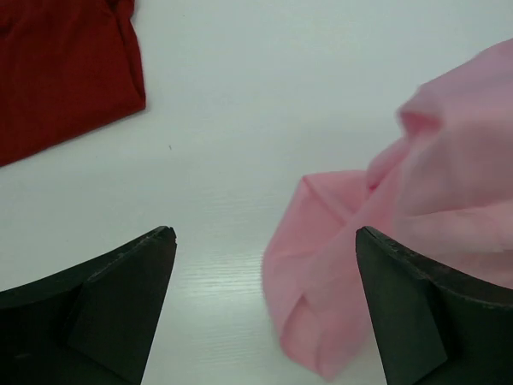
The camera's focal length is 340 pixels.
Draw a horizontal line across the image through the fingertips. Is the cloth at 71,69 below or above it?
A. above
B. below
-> A
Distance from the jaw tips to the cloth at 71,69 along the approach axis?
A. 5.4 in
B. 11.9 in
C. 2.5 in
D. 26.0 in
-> B
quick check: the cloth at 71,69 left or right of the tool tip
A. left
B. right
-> A
